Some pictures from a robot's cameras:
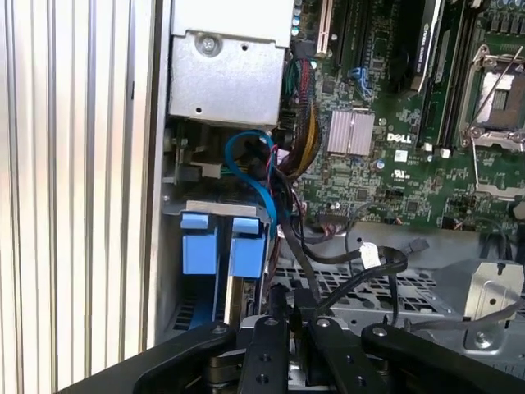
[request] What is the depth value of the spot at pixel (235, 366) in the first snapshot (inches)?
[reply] 4.2
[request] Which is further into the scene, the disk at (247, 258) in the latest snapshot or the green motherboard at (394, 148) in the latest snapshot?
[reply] green motherboard
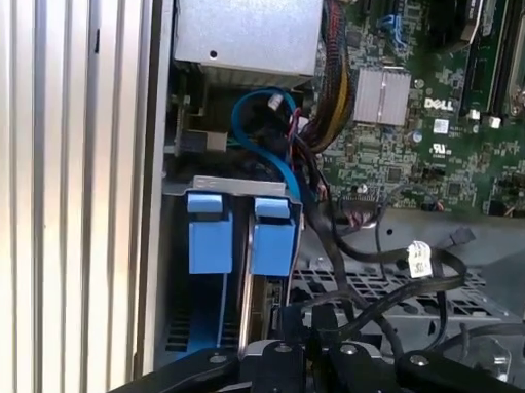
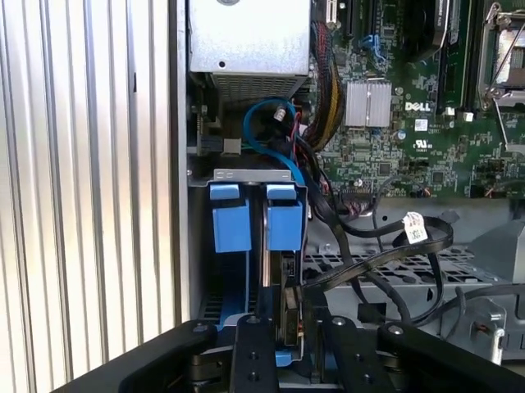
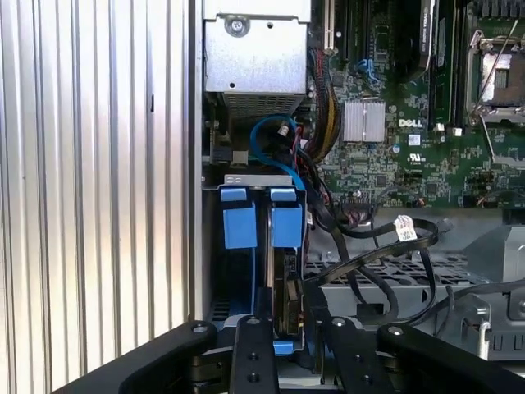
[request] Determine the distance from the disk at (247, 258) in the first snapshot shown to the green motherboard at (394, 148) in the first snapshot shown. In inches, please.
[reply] 8.5
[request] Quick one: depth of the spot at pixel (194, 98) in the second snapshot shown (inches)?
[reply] 8.4
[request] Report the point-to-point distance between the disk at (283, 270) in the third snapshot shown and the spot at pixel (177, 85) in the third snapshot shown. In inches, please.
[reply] 4.7
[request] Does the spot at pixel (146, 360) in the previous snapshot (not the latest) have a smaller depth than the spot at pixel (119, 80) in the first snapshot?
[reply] yes
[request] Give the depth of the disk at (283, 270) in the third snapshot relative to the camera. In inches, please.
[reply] 7.8
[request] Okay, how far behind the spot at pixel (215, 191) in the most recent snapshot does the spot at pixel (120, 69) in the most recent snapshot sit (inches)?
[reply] 5.4
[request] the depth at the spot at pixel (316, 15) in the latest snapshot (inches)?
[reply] 13.1
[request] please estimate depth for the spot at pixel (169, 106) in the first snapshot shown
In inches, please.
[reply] 7.2
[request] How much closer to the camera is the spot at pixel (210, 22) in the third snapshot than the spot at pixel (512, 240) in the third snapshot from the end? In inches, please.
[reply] 8.5
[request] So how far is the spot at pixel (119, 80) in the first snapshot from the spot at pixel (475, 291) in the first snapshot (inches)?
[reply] 15.7
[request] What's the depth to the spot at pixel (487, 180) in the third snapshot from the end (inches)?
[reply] 14.0
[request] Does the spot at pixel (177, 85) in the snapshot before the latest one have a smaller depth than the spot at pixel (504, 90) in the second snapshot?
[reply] yes
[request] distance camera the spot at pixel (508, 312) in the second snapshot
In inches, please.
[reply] 11.8
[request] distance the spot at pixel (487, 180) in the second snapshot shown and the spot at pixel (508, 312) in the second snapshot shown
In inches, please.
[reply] 4.6
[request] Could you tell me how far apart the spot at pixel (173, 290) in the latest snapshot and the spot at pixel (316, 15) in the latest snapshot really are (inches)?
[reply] 13.3
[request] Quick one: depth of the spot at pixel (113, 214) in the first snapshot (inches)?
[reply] 14.2
